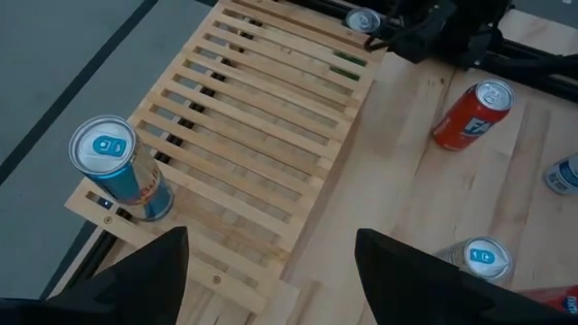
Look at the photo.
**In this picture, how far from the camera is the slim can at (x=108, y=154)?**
roughly 25.1 cm

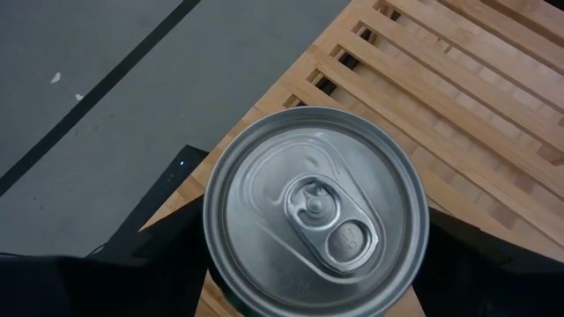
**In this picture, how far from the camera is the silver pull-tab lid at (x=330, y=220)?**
roughly 6.8 cm

